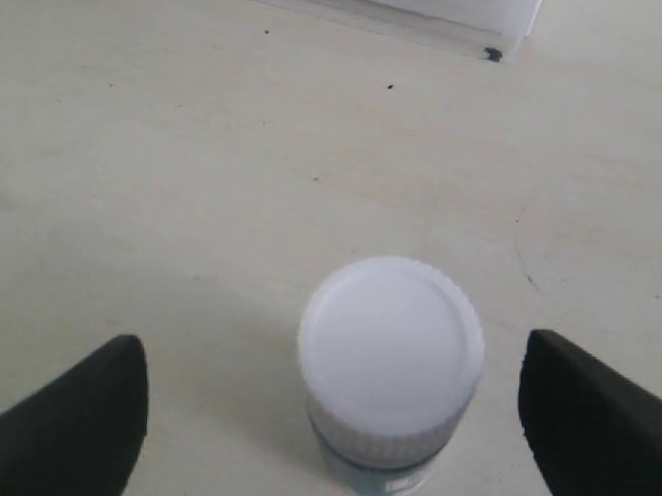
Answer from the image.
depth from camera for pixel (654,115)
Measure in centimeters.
22.2 cm

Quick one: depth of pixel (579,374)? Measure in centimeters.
9.7 cm

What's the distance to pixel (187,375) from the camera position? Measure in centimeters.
17.8 cm

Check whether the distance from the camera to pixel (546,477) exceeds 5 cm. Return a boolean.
True

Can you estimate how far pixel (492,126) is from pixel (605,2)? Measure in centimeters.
9.9 cm

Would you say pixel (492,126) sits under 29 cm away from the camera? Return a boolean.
True

